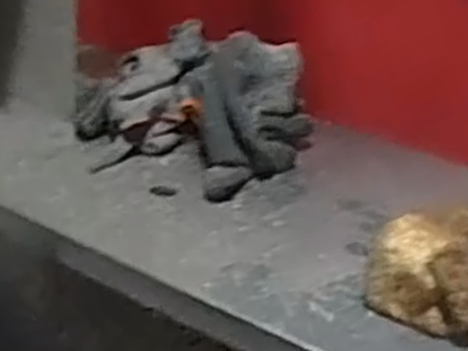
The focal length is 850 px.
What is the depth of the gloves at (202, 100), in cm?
79.7
